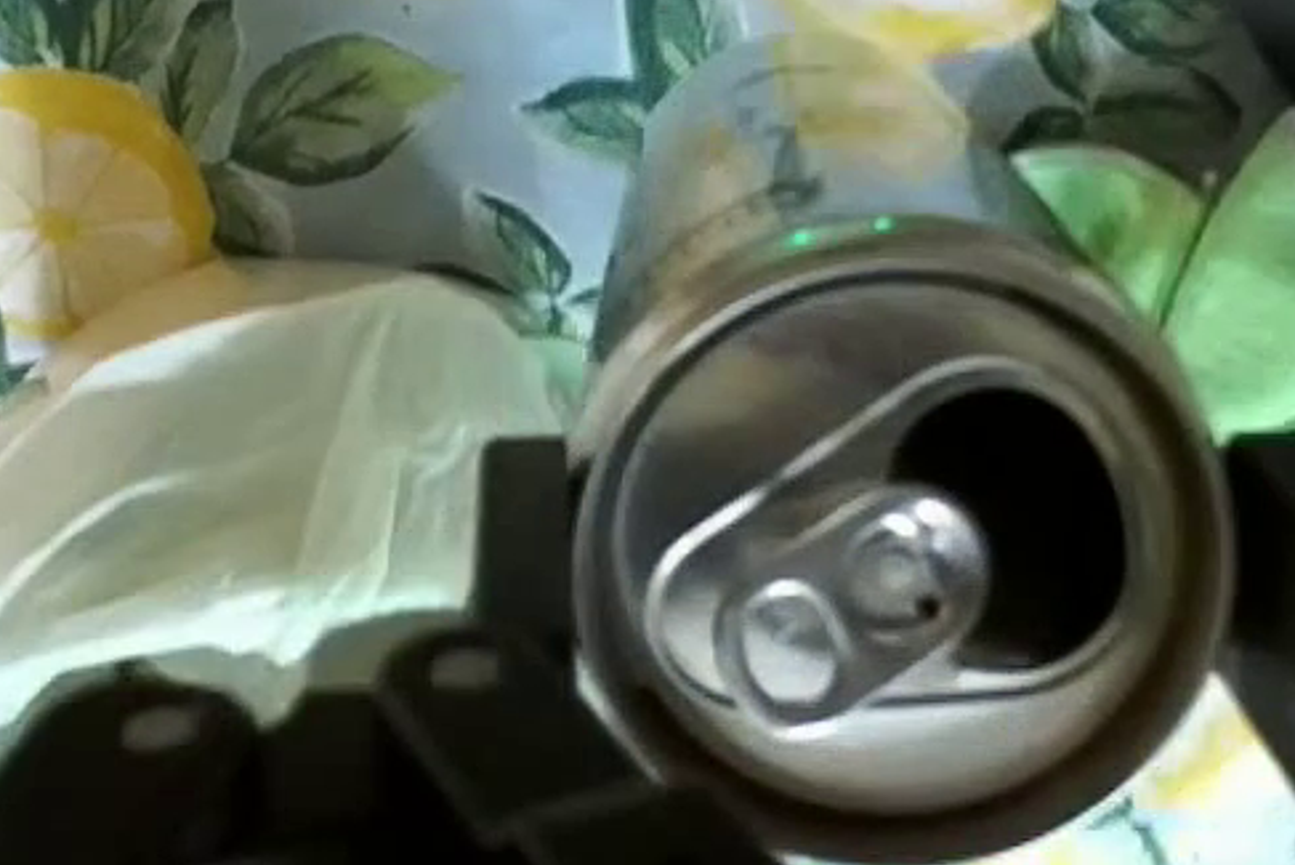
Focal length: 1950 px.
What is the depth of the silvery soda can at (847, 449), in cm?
15.9
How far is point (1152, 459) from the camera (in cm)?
15.9
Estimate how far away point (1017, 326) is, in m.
0.158
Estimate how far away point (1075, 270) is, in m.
0.157
